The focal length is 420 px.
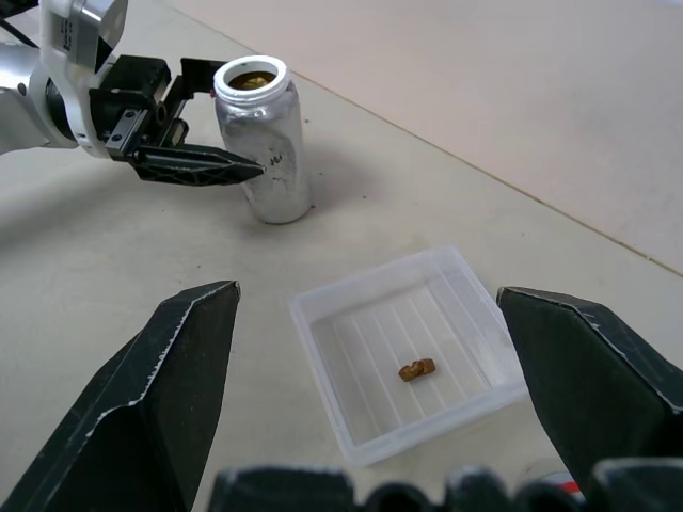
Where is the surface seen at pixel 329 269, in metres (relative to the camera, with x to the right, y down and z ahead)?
(-0.004, 0.010, 0.290)

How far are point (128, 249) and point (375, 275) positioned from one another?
0.604 ft

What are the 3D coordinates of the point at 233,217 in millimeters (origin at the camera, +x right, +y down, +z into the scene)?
(-79, -29, 327)

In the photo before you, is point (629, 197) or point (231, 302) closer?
point (231, 302)

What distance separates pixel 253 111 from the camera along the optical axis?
0.26 metres

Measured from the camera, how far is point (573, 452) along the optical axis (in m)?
0.08

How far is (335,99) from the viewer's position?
421 mm

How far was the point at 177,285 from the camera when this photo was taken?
290mm

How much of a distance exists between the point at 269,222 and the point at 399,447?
18.1cm

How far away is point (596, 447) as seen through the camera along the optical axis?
2.75 inches

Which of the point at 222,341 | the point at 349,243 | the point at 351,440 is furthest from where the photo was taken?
the point at 349,243

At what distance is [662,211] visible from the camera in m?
0.29

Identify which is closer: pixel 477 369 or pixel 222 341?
pixel 222 341

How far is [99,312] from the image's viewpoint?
0.922 ft

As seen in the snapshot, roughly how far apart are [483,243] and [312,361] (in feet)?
0.47

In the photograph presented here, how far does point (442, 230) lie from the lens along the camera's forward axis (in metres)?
0.30

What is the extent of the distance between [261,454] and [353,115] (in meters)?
0.30

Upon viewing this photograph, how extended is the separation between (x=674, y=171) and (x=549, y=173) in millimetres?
92

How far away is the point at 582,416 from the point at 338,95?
1.312 ft

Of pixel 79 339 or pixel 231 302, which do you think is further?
pixel 79 339

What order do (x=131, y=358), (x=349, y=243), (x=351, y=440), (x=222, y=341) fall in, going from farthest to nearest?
1. (x=349, y=243)
2. (x=351, y=440)
3. (x=222, y=341)
4. (x=131, y=358)

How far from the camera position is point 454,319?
10.32 inches

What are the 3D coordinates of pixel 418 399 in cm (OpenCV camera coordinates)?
(4.6, 8.1, 23.3)
